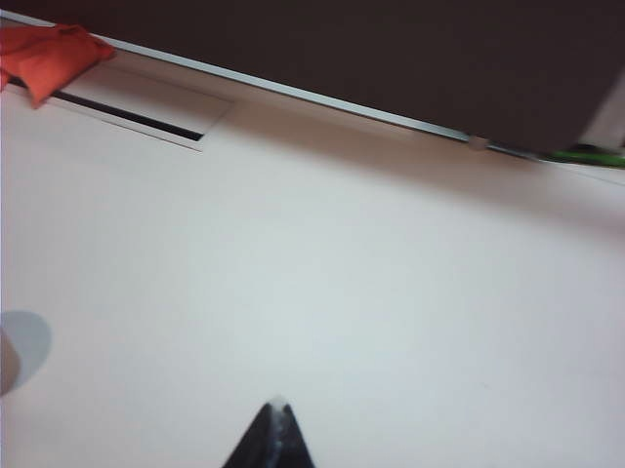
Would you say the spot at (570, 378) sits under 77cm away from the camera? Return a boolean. true
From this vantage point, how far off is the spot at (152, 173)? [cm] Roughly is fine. 51cm, roughly.
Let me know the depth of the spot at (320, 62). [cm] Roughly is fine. Somewhere near 56cm.
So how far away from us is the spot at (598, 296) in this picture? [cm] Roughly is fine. 43cm.
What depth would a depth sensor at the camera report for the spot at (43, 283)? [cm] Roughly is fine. Close to 40cm.
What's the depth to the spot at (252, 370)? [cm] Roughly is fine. I'd estimate 36cm.
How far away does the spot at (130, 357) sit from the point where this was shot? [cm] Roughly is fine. Close to 36cm.
